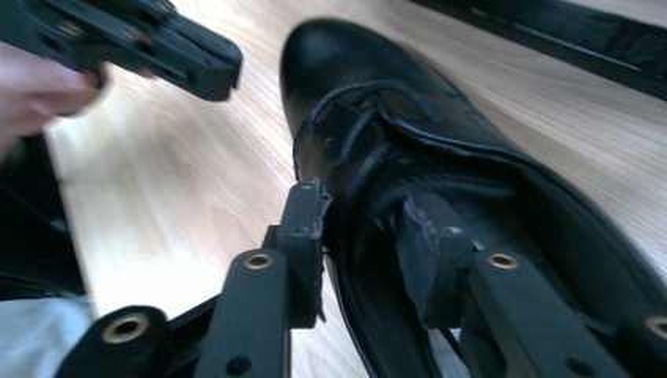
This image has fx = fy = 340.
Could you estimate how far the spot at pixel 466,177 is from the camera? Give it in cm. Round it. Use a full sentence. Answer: The range from the camera to the spot at pixel 466,177 is 10 centimeters.
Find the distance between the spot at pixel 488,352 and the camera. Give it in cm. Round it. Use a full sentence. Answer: Looking through the camera, the spot at pixel 488,352 is about 7 centimeters away.
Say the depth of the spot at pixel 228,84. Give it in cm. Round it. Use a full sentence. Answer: Relative to the camera, the spot at pixel 228,84 sits at a depth of 17 centimeters.
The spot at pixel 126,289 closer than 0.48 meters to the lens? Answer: Yep
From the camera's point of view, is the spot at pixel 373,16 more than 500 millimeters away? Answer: Nope
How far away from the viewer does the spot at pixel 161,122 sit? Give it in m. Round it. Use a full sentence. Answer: The estimated depth of the spot at pixel 161,122 from the camera is 0.33 meters.
